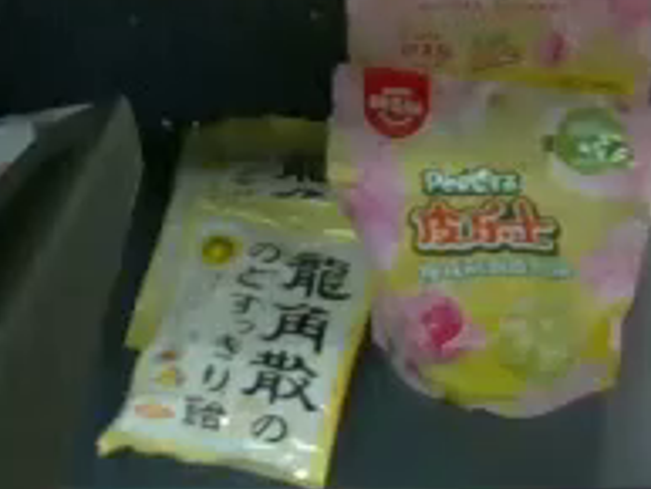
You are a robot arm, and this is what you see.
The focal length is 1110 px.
Looking at this photo, what's the depth of the spot at pixel <531, 18> (centimetres)? Leave out the unit.
Answer:
61.4
What's the camera's distance to the spot at pixel <153, 386> (centimetres)? Leave out the unit.
Answer:
67.9
Ranking the spot at pixel <180, 453> and the spot at pixel <430, 92> by distance from the camera, which comes out farther?
Answer:
spot at pixel <180, 453>
Determine whether the spot at pixel <618, 416> is located at a distance greater than 40 centimetres from the camera.
Answer:
Yes
distance from camera to the spot at pixel <554, 396> (centimetres)? Leave out the unit.
Answer:
64.9
How far away from the viewer does the spot at pixel <180, 8> sit (centimetres)? Leave out the unit.
Answer:
76.4
